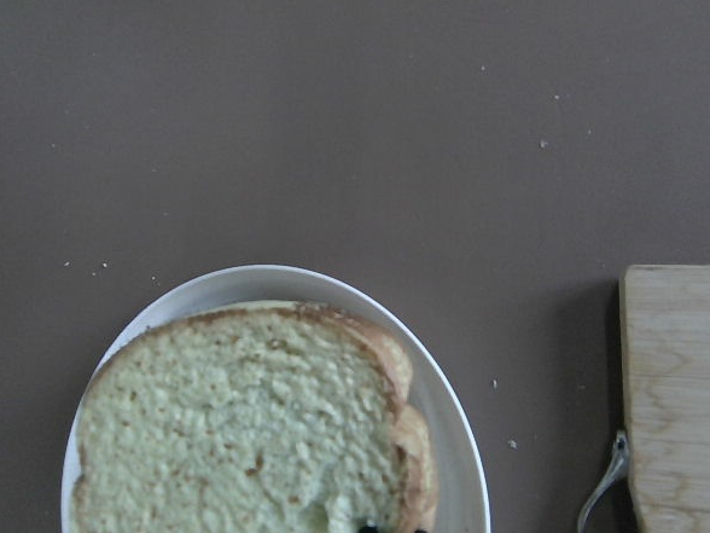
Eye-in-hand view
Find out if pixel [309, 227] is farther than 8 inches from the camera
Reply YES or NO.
YES.
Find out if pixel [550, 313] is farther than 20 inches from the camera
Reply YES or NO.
NO.
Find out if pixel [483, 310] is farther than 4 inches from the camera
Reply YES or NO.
YES.
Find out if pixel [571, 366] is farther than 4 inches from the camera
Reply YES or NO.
YES.
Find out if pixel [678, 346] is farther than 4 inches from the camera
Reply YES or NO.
YES.
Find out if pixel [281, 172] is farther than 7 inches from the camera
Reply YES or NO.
YES.
